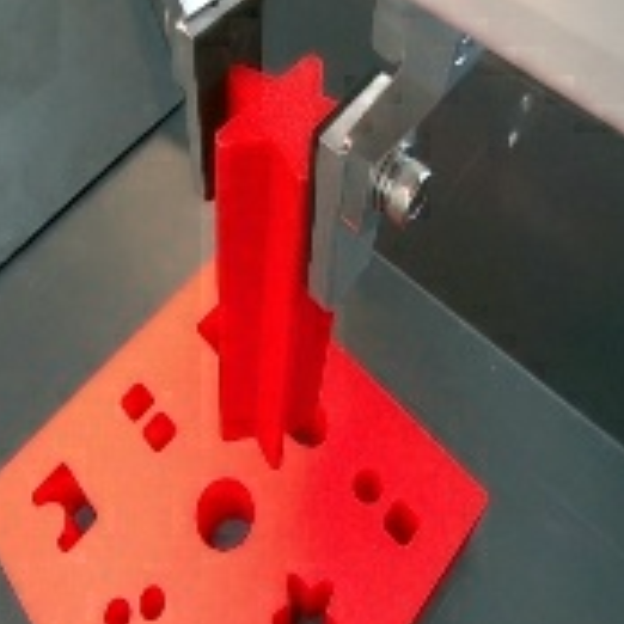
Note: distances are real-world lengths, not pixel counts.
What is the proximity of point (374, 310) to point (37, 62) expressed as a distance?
1.163ft

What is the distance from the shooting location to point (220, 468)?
0.34 m

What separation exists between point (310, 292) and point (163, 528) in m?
0.23

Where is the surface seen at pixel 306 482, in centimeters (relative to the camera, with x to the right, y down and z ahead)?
(-0.4, 7.8, 34.2)

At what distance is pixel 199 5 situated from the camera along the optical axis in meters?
0.12

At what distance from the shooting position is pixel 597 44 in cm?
6.8

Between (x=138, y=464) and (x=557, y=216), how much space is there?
0.28 metres

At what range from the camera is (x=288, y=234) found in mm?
126

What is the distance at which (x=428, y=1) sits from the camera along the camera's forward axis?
80mm

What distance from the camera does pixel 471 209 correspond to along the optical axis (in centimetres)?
39.9

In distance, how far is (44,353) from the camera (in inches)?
17.35

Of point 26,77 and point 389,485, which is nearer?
point 389,485

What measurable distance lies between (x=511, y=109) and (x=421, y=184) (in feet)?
0.85

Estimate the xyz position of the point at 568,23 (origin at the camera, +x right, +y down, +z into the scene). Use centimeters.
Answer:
(3.0, -2.5, 6.9)

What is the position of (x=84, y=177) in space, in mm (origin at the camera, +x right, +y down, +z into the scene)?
(-220, -98, 524)

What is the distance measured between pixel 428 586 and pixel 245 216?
241 mm

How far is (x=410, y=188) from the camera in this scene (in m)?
0.11

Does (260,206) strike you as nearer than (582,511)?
Yes

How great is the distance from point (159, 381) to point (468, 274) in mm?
234

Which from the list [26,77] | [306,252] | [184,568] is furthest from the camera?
[26,77]

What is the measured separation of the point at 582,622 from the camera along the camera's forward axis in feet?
1.17

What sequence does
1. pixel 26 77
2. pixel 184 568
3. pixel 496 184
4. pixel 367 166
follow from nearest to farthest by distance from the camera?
pixel 367 166, pixel 184 568, pixel 496 184, pixel 26 77
